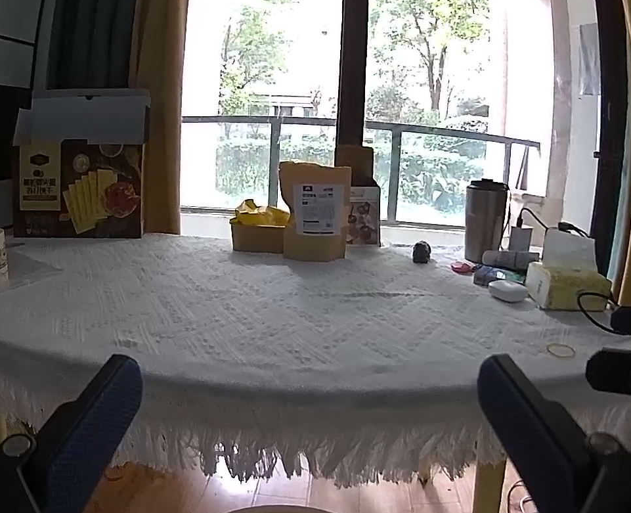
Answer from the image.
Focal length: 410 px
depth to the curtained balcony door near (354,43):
38.0 inches.
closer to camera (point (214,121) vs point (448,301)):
Point (448,301).
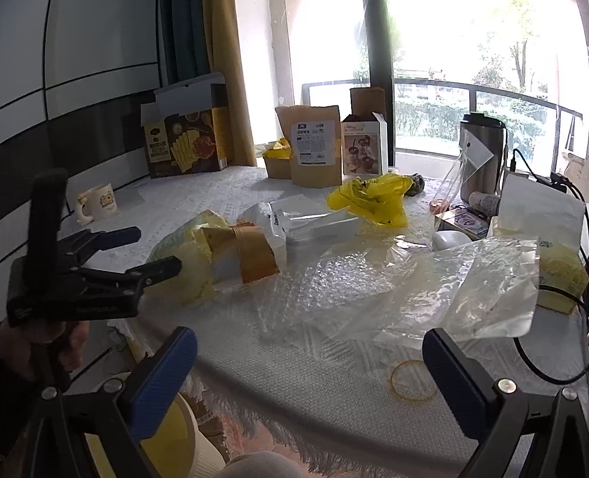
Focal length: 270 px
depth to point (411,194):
18.7 inches.
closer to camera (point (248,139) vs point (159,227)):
Point (159,227).
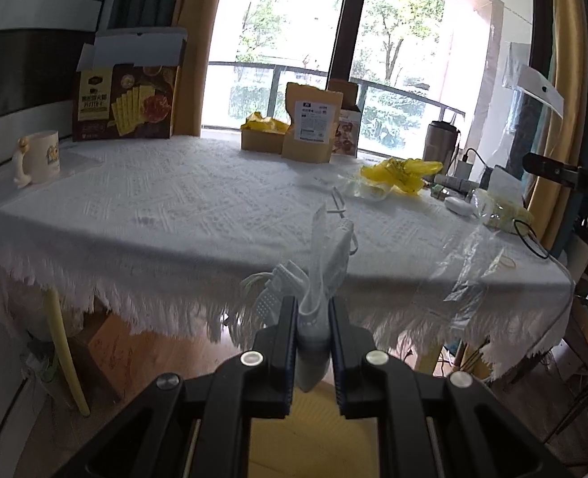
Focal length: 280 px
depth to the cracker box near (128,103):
23.7 inches.
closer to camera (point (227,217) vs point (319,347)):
Point (319,347).
